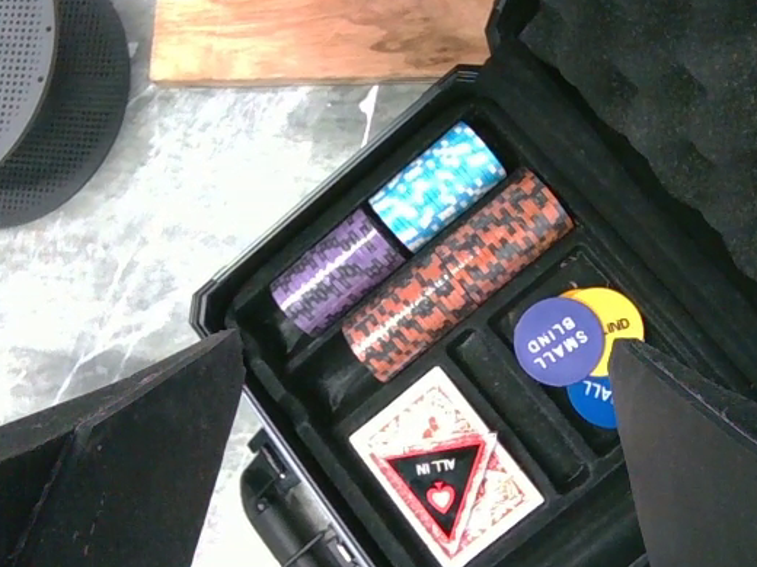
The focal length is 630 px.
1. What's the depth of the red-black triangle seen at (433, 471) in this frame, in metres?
0.335 metres.
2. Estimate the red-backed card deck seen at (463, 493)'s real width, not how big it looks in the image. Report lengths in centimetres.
9.0 centimetres.
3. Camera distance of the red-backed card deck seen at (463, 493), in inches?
13.0 inches.
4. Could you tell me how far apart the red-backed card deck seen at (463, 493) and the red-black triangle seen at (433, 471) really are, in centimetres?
1.9 centimetres.
